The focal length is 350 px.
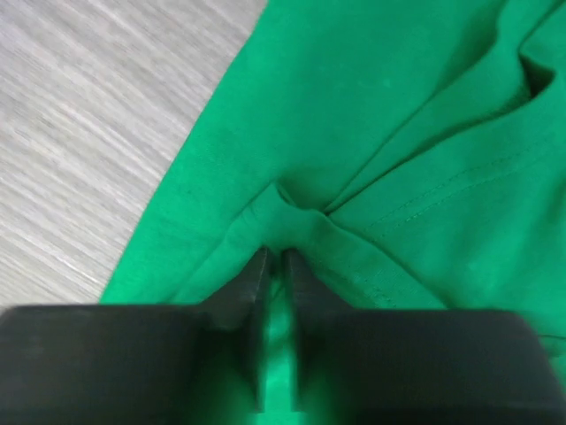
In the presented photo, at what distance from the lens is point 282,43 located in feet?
0.402

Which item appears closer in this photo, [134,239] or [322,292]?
[322,292]

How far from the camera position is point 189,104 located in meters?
0.135

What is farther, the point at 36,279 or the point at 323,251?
the point at 36,279

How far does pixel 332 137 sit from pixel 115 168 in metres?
0.092

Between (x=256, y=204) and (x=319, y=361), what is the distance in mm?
96

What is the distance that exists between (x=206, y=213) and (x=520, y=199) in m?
0.125

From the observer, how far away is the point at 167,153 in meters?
0.143

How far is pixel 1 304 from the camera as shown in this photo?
0.179 m

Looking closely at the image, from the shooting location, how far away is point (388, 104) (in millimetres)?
129

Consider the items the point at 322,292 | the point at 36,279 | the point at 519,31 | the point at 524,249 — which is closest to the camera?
the point at 322,292

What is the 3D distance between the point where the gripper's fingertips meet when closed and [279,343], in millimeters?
43

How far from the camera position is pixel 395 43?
0.397 feet

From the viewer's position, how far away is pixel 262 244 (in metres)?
0.145

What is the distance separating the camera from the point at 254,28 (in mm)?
122

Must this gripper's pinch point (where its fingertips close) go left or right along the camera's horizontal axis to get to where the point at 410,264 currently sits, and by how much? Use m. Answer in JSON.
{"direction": "right", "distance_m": 0.056}

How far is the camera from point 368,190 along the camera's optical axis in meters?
0.137

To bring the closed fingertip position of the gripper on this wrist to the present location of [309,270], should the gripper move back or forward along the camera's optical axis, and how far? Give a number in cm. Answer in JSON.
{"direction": "back", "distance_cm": 3.8}

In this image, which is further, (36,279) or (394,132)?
(36,279)

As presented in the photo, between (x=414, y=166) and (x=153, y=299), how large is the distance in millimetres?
131

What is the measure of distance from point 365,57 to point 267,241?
0.260 feet

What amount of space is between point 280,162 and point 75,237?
0.104 metres

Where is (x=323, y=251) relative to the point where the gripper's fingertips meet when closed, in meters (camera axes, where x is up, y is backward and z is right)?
(0.001, 0.005, 0.019)

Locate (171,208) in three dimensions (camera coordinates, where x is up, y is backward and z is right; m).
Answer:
(0.002, -0.149, -0.049)

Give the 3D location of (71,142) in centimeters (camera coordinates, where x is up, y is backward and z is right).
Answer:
(2.9, -14.3, -8.9)

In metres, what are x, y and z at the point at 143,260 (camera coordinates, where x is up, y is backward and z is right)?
(-0.022, -0.159, -0.065)

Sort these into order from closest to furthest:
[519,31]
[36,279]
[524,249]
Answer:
[519,31] < [524,249] < [36,279]
